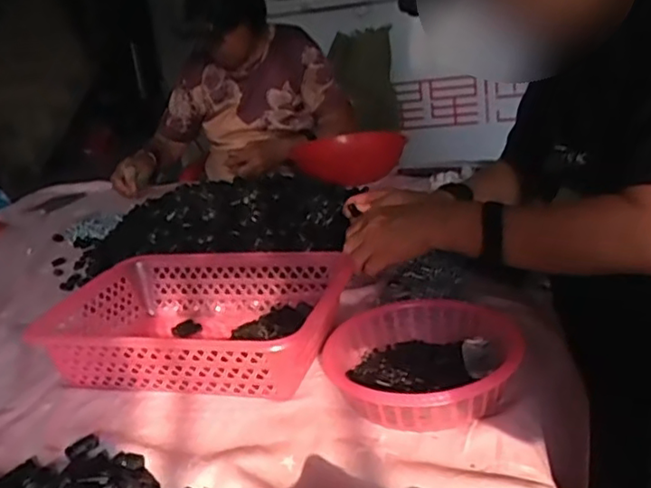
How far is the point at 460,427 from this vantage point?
0.517 metres

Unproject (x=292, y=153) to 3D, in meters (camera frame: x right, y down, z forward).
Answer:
(-0.071, -0.195, 1.378)

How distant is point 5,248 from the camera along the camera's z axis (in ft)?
3.592

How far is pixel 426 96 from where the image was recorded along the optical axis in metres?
2.153

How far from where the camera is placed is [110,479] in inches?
19.47

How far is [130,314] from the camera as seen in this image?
76.1 cm

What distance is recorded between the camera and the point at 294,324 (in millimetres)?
673

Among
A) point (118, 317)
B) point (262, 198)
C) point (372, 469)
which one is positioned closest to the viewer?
point (372, 469)

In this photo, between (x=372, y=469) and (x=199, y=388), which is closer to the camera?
(x=372, y=469)

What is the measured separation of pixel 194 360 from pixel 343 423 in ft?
0.483

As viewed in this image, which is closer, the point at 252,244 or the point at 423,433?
the point at 423,433

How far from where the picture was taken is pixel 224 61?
141.0 centimetres

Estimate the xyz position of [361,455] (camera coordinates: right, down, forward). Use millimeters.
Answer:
(28, 166, 506)

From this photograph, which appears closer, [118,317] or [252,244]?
[118,317]

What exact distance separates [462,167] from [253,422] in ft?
2.293

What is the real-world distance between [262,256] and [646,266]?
401 millimetres

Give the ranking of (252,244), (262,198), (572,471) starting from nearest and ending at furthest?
1. (572,471)
2. (252,244)
3. (262,198)

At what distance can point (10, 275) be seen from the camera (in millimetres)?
982

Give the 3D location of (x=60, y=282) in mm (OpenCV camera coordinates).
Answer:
(-385, 56, 933)

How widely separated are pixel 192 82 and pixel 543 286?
998 mm

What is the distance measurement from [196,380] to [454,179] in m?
0.668

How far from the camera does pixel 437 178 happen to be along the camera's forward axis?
1.145 m

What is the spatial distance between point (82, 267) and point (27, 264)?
115 mm
